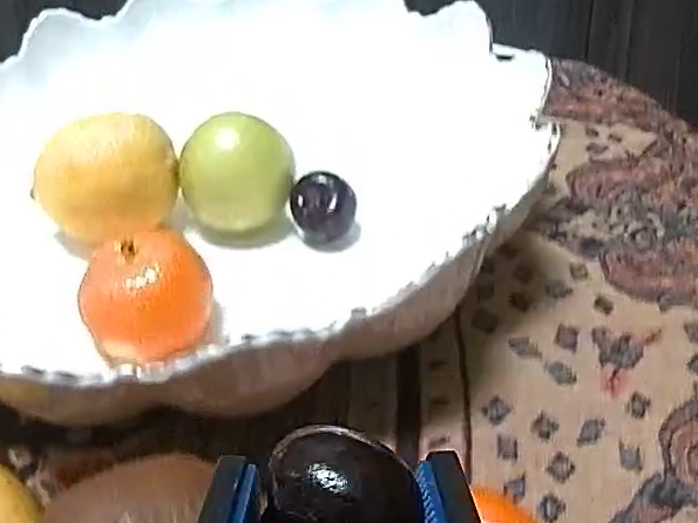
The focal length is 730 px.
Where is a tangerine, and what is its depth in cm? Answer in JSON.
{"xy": [144, 300], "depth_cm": 22.7}
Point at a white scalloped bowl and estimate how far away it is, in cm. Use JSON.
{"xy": [398, 100], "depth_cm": 33.2}
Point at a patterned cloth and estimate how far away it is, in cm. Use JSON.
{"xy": [632, 369], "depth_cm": 23.5}
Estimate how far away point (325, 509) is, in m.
0.103
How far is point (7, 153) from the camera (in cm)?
32.4
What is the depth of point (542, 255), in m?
0.285
